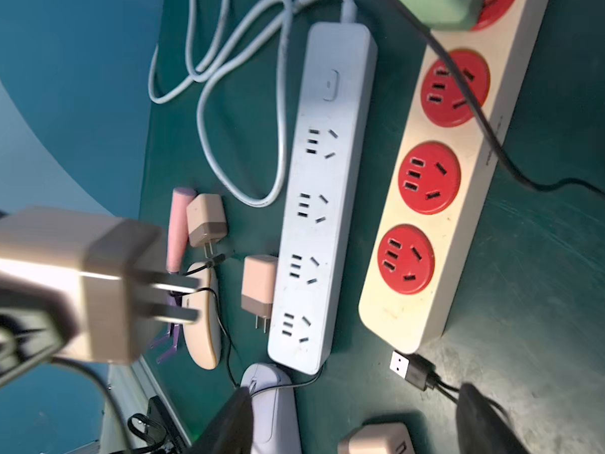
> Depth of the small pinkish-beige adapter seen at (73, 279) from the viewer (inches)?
4 inches.
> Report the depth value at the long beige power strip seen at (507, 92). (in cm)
15 centimetres.
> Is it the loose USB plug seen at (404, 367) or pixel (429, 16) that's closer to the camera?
Pixel (429, 16).
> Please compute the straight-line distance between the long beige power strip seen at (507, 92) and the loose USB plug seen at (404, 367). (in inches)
6 inches.
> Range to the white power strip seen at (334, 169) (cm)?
22 centimetres.
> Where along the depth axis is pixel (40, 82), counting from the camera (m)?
0.51 metres.
